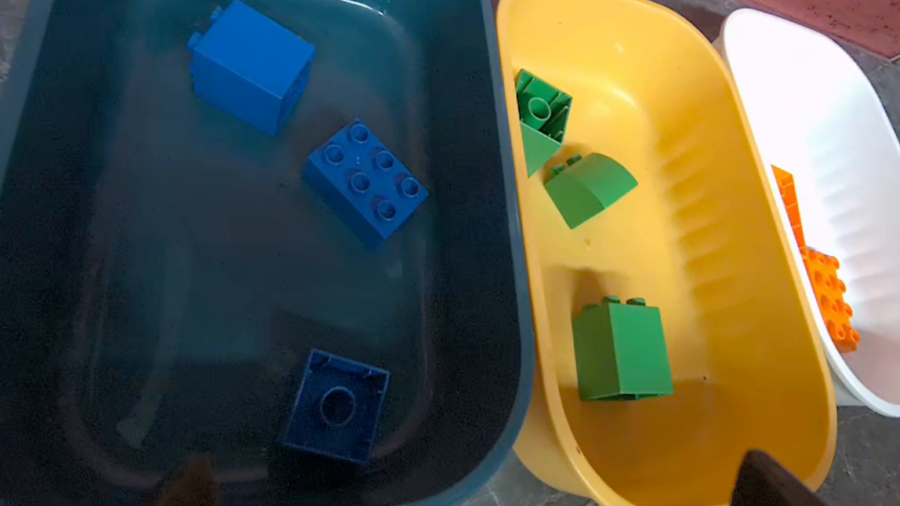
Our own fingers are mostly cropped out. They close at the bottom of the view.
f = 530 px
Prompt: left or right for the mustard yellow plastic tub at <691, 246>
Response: right

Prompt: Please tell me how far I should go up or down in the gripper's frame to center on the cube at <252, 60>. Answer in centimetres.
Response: 3.1 up

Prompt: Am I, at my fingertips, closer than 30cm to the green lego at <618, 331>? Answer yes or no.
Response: yes

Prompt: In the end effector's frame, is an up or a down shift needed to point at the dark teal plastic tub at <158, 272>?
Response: down

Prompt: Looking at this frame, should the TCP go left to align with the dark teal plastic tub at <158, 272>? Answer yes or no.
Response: yes

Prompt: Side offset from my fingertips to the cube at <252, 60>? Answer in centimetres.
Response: 9.0 to the left

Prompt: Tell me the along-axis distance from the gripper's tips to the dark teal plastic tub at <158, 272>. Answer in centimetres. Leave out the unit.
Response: 10.8

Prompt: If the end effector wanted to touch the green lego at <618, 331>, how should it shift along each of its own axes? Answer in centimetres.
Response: 7.0 to the right, then 8.3 down, then 13.1 forward

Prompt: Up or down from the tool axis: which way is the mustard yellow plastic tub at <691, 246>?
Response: down

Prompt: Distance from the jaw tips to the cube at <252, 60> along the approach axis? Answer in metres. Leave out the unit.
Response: 0.159

